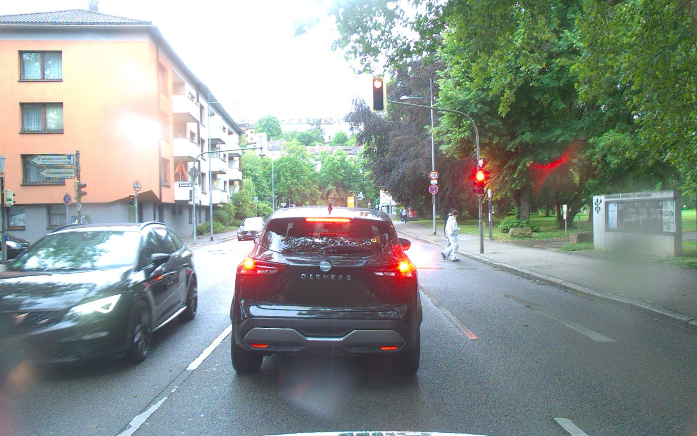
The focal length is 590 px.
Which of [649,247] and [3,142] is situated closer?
[649,247]

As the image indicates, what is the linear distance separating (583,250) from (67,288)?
17.8 metres

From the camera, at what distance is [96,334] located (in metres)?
5.93

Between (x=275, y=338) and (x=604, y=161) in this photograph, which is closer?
(x=275, y=338)

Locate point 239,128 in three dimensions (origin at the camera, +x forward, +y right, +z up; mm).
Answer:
(71439, -13940, 10046)

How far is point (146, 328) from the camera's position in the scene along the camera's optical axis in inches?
250

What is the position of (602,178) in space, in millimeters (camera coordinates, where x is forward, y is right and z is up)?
(31425, 13308, 1834)

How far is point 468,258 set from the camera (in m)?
21.1

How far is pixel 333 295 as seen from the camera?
5.12m

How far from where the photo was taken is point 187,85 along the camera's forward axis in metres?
43.4

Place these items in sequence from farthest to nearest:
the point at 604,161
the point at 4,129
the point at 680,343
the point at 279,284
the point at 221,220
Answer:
1. the point at 221,220
2. the point at 4,129
3. the point at 604,161
4. the point at 680,343
5. the point at 279,284

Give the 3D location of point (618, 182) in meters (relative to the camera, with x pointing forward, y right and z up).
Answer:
(32.19, 14.53, 1.67)

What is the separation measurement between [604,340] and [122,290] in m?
5.85

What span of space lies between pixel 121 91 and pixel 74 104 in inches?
107

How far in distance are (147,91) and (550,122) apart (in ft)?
75.1

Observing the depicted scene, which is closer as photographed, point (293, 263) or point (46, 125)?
point (293, 263)

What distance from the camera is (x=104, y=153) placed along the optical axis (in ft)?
109

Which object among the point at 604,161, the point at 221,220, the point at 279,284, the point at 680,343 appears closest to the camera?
the point at 279,284

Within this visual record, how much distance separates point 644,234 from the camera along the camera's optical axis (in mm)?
17606

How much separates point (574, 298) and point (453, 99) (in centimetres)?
2225

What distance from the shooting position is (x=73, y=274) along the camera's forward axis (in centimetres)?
589

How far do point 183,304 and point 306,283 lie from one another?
12.0ft

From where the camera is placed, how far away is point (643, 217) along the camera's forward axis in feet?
58.3
